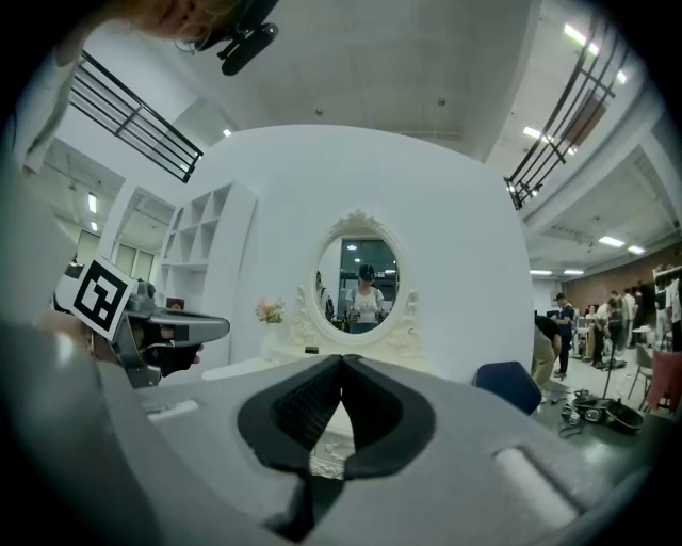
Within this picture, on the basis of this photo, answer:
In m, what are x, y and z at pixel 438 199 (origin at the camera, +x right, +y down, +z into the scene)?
(0.581, -0.440, 0.845)

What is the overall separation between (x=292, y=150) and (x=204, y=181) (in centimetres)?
151.4

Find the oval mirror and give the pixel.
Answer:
(357, 279)

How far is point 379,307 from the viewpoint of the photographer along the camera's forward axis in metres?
0.796

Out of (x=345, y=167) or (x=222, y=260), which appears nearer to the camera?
(x=222, y=260)

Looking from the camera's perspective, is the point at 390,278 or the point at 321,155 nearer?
the point at 390,278

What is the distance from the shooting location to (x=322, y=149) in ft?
3.869

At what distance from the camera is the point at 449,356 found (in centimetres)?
65.2

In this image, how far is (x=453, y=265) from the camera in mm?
749

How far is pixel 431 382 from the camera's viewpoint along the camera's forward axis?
0.066m

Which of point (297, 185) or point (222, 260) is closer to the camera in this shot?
point (222, 260)

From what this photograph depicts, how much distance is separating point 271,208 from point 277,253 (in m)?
0.406

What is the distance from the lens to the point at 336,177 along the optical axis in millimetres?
1054

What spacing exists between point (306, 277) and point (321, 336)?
329mm

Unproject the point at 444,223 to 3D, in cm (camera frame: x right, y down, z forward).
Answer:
(58.1, -27.9, 80.5)

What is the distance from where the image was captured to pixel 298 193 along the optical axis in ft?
3.602

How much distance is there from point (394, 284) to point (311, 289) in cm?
44.4

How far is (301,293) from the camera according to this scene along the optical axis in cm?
86.9
